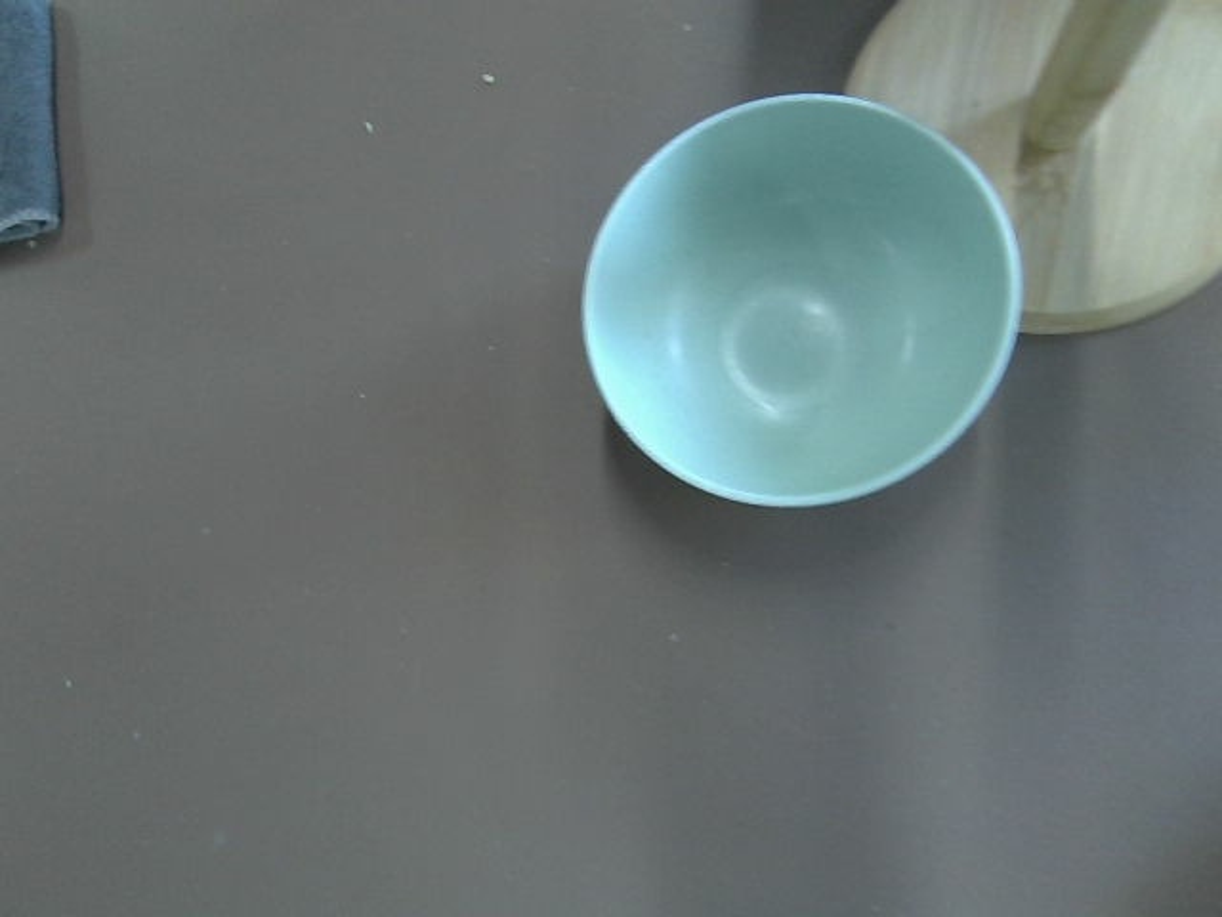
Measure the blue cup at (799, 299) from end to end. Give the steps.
Actual size ≈ 13.5 cm
Opposite edges: (583, 299), (1020, 299)
Apparent size = 1020 - 583 = 437 px
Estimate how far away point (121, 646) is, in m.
0.384
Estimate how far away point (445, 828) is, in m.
0.342
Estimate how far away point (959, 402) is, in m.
0.269
